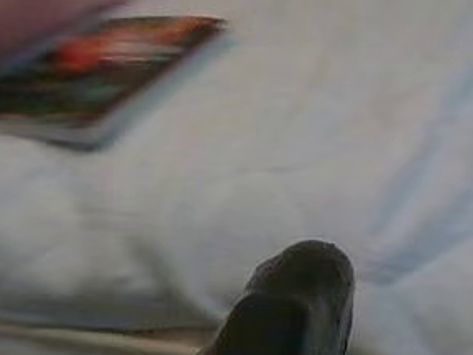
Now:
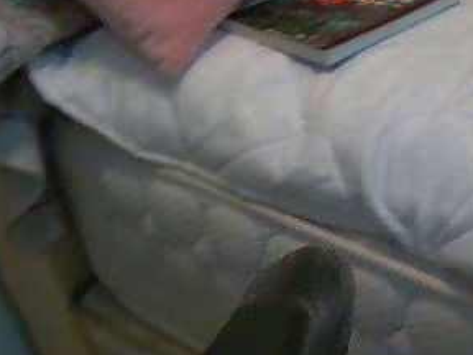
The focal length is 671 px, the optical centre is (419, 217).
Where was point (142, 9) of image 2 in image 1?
out of view
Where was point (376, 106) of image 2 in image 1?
[166, 181]
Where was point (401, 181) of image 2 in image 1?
[217, 262]
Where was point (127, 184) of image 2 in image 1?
out of view
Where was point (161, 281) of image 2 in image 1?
out of view
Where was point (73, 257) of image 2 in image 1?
out of view
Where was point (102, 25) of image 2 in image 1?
out of view
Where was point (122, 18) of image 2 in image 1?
out of view
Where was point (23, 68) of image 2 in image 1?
out of view
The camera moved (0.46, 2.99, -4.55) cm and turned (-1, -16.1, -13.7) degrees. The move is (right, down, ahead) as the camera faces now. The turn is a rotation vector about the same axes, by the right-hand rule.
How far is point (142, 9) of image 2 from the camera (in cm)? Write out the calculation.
Same point in image 1: out of view, so can't triangulate
Estimated depth ~ 57.1 cm
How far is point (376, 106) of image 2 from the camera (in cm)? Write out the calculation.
Same point in image 1: (166, 181)
Lens distortion: small
With the camera's turn undone = (166, 181) rotated by (1, 16.1, 13.7) degrees = (379, 138)
Disparity in y = 138 - 106 = 32 px
Pixels from centre = 138 - 217 = -79 px
Depth = (focal length * move down - pixels from centre * move ahead) / disparity = (671 * 2.99 - (-79) * (-4.55)) / 32 = (2006.29 - 359.45) / 32 = 1646.84 / 32 = 51.5 cm
